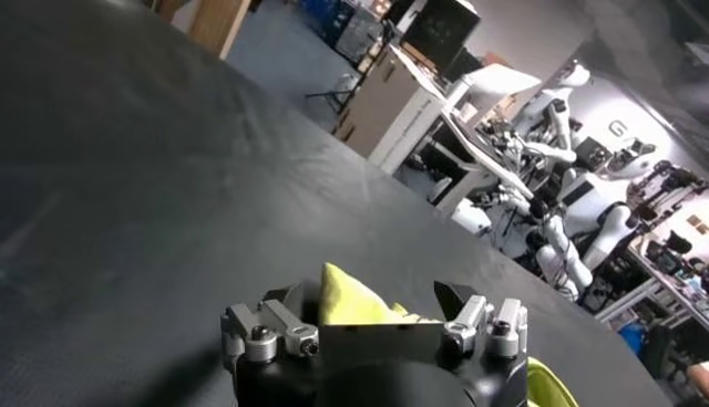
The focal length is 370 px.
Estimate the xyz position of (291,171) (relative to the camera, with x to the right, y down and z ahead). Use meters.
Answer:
(-0.075, -0.039, 0.433)

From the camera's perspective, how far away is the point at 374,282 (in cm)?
37.8

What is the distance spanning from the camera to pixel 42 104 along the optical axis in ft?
0.89

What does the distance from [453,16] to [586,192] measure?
4.106 feet

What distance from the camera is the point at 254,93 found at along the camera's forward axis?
20.85 inches

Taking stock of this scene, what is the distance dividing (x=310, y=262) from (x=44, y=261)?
19.2 cm

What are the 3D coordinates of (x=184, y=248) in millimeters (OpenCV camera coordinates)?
(-123, 31, 261)

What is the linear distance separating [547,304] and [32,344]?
724mm

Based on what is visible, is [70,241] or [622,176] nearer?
[70,241]

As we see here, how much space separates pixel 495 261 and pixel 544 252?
5.508ft

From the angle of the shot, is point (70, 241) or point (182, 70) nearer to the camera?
point (70, 241)

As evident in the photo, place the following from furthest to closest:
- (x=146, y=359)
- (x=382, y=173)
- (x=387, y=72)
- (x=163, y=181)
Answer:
(x=387, y=72)
(x=382, y=173)
(x=163, y=181)
(x=146, y=359)

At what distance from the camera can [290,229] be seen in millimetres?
353

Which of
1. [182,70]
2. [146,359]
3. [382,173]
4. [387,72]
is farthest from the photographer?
[387,72]

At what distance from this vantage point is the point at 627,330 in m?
3.49

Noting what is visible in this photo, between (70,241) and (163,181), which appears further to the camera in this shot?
(163,181)

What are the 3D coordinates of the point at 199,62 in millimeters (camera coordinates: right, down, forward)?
(-210, -193, 490)

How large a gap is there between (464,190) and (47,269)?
1.59m

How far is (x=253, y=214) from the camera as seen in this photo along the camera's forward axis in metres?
0.34

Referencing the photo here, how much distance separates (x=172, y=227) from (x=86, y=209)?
0.05 metres

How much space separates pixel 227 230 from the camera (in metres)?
0.30

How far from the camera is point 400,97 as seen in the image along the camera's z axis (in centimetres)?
129.5

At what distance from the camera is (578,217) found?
1939 millimetres
